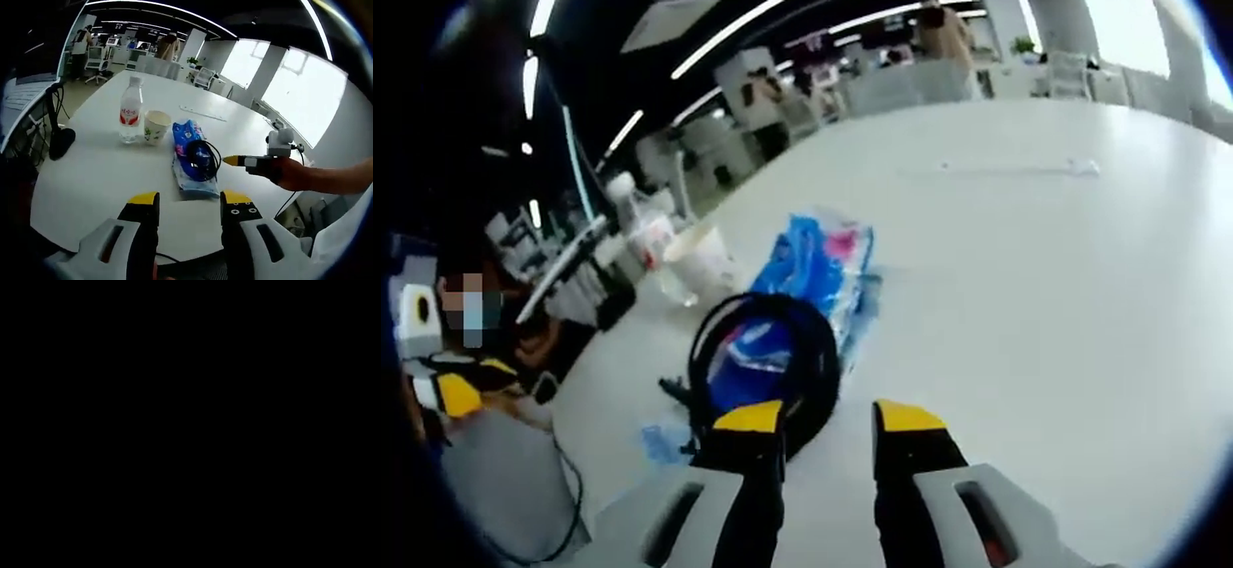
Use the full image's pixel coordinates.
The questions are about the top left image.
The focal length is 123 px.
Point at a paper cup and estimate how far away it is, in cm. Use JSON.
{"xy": [156, 127], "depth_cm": 28.7}
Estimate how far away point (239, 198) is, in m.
0.09
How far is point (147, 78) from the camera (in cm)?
83.1
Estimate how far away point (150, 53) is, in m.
2.29
